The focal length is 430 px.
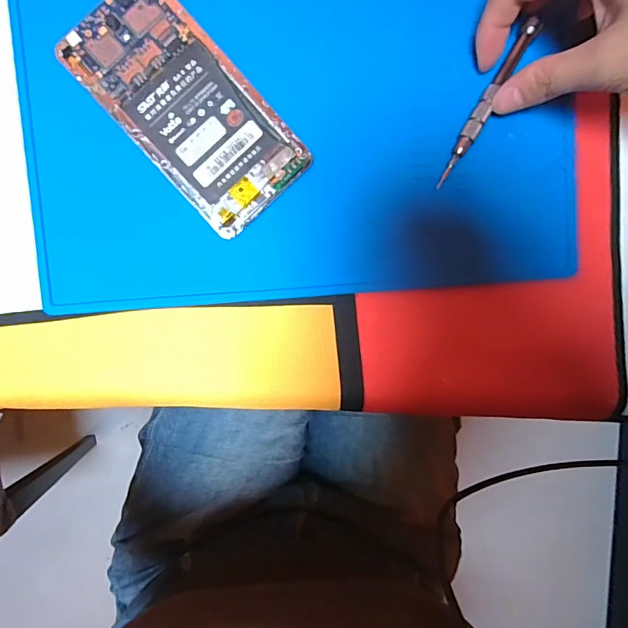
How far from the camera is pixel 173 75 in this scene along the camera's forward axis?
0.798 ft

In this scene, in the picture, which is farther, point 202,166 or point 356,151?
point 356,151

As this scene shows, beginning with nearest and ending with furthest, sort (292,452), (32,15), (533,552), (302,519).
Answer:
(32,15), (302,519), (292,452), (533,552)

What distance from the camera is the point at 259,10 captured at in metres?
0.258

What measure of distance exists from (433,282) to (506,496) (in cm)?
97.2

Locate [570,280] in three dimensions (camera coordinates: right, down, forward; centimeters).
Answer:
(15.8, -2.0, 28.5)

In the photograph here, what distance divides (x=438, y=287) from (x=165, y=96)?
0.197 m

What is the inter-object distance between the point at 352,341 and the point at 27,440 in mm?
1012

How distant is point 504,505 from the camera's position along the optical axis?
105.0 centimetres

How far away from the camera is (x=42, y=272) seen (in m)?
0.238

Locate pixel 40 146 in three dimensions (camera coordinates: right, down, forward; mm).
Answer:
(-158, -96, 238)

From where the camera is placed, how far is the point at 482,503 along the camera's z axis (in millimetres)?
1100

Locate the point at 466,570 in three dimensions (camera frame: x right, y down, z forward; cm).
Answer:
(38.9, 66.8, 112.2)

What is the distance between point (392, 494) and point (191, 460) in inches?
8.17

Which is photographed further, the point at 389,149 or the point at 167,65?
the point at 389,149

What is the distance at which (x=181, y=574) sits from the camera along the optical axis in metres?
0.370

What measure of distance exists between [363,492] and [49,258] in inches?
14.24

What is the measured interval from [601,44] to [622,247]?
0.419ft

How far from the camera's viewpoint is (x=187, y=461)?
41.0 centimetres

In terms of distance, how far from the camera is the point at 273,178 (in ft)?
0.827

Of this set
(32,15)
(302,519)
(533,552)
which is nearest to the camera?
(32,15)

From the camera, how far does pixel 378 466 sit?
1.463 feet

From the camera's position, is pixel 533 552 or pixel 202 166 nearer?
pixel 202 166
